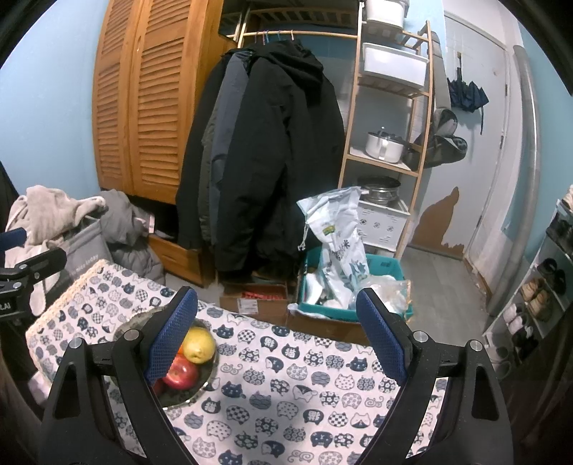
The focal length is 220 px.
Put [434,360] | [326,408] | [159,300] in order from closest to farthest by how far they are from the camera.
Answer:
1. [434,360]
2. [326,408]
3. [159,300]

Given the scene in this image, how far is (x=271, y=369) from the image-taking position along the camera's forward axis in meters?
0.379

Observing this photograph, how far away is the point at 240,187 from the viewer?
0.588m

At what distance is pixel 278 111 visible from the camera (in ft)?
1.828

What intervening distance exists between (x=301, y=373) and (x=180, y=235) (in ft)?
2.028

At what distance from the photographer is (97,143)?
2.746 ft

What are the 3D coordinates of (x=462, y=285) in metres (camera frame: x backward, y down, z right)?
(-1.164, 0.396, 1.366)

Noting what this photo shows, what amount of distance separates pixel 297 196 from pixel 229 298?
1.525 feet

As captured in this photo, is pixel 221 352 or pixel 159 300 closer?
pixel 221 352

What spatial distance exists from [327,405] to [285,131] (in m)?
0.685

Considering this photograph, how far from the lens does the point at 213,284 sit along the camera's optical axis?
106.2 centimetres

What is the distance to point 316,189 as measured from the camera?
66.4cm

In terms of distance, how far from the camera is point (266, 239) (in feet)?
2.449

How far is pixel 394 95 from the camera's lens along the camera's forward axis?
0.776 m

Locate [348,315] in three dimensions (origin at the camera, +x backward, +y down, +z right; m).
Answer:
(-0.560, 0.234, 0.199)

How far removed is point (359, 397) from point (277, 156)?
2.059 ft

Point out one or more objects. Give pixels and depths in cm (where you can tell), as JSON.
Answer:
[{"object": "shoe rack", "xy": [537, 297]}, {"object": "bowl", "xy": [201, 388], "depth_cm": 29.4}, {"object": "apple", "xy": [183, 374], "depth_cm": 30.4}, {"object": "pear", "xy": [199, 345], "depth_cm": 32.4}]

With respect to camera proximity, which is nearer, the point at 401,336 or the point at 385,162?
the point at 401,336
